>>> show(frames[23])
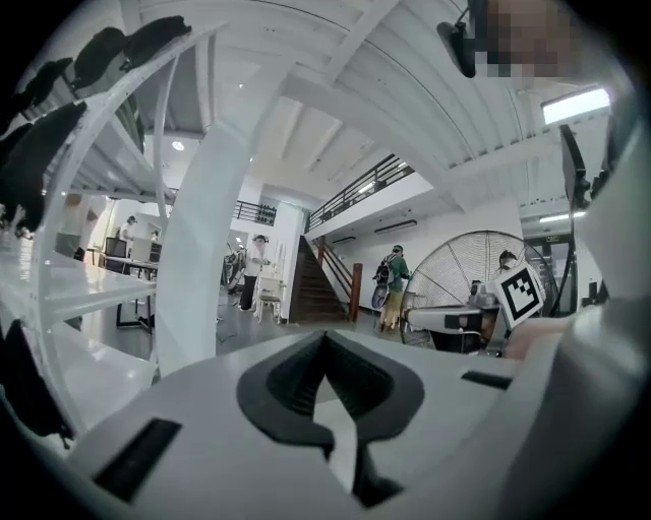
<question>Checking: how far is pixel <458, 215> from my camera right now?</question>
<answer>2.55 m.</answer>
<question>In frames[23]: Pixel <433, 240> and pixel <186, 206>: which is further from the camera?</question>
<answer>Pixel <433, 240>.</answer>
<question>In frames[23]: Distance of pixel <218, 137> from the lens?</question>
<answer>0.51 m.</answer>
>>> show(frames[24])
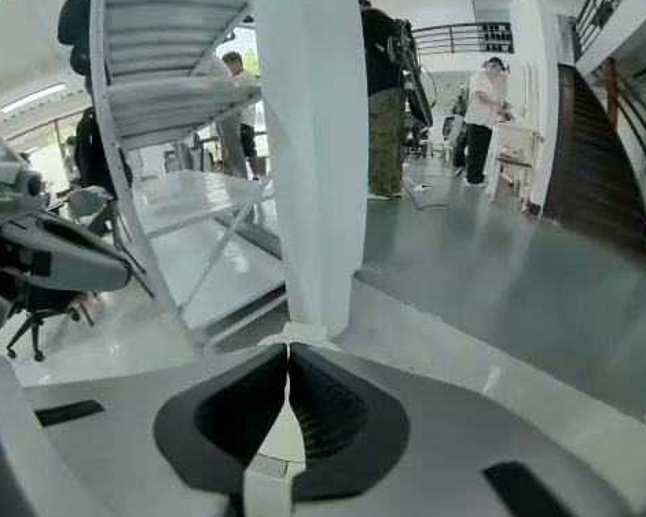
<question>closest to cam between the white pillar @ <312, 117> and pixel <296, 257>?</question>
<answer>The white pillar @ <312, 117>.</answer>
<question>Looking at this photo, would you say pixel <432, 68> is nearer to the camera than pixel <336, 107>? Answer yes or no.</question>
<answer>No.</answer>
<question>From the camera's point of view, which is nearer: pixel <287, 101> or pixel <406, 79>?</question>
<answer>Pixel <287, 101>.</answer>
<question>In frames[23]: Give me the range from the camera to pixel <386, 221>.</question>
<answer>3.93 m.</answer>
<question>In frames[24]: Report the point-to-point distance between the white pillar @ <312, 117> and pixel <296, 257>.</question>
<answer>0.47 m.</answer>
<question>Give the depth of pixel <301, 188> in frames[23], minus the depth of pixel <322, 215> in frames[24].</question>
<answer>6.24 m.</answer>
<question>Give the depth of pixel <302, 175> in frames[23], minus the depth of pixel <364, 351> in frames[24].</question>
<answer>5.90 m.</answer>
